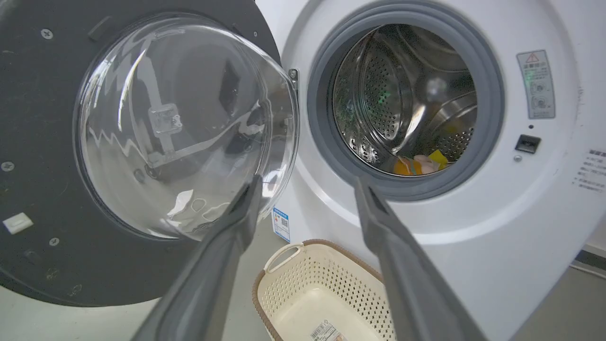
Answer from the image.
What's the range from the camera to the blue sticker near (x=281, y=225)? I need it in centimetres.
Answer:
about 73.5 centimetres
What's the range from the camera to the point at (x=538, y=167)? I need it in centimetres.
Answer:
about 28.7 centimetres
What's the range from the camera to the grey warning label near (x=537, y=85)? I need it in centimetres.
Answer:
about 26.1 centimetres
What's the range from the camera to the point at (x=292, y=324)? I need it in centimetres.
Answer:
about 55.0 centimetres
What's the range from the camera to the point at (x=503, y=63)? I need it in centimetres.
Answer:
about 27.7 centimetres
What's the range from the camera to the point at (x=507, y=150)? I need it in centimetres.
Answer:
about 30.5 centimetres
